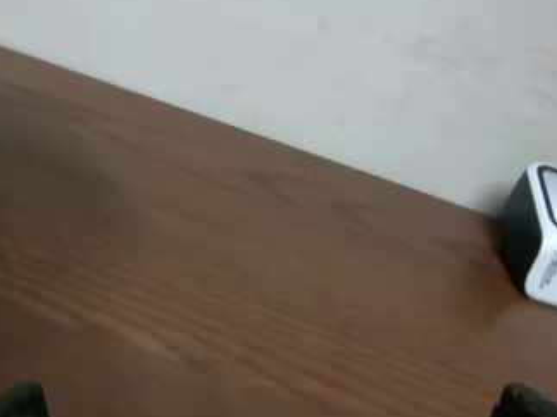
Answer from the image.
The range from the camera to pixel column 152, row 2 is 23.0 in.
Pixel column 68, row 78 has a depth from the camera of 23.7 in.
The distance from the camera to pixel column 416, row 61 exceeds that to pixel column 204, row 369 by 10.1 in.
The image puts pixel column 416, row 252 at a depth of 20.4 in.
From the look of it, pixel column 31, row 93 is 21.5 in from the camera.
